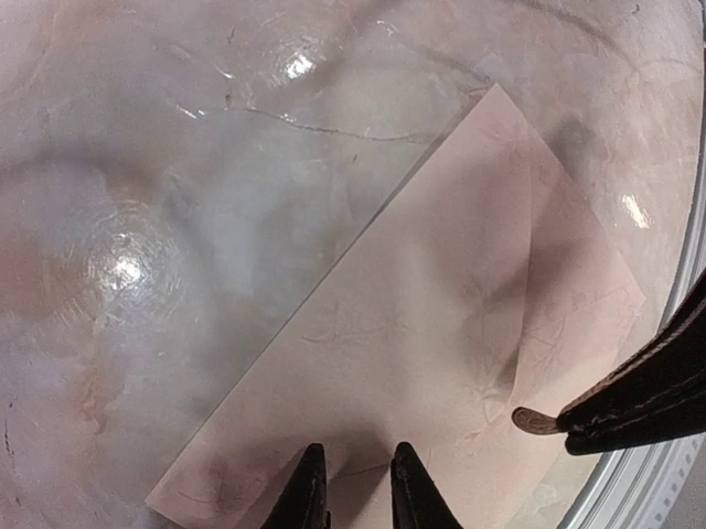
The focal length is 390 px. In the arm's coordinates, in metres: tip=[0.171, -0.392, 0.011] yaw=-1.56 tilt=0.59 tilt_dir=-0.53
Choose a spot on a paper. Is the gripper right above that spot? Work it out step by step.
Paper: pixel (489, 263)
Spot straight below the gripper: (352, 450)
Error right in the picture: about 0.045 m
Error up in the picture: about 0.052 m
Picture right, in the arm's axes = (cos(yaw), sin(yaw)) = (cos(-1.56), sin(-1.56)) = (0.011, -1.000)
Picture up, in the arm's axes = (-sin(yaw), cos(yaw)) = (1.000, 0.011)
Move = error right * picture right + error up * picture up = 0.045 * (0.011, -1.000) + 0.052 * (1.000, 0.011) = (0.052, -0.044) m
New position = tip + move = (0.171, -0.392) + (0.052, -0.044) = (0.223, -0.436) m
Distance to move = sqrt(0.052^2 + (-0.044)^2) = 0.068 m
Lined up (within 0.02 m)? 0.068 >= 0.02, so no
